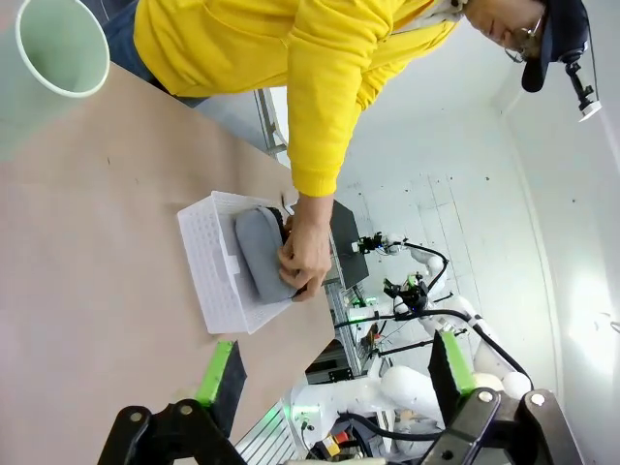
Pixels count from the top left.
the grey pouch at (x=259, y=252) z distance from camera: 656 mm
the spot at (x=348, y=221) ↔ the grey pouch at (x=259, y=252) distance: 2097 mm
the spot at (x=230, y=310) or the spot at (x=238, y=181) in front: the spot at (x=230, y=310)
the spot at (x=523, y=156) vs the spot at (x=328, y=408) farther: the spot at (x=523, y=156)
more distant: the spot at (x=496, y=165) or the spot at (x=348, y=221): the spot at (x=496, y=165)
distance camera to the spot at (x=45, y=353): 246 mm
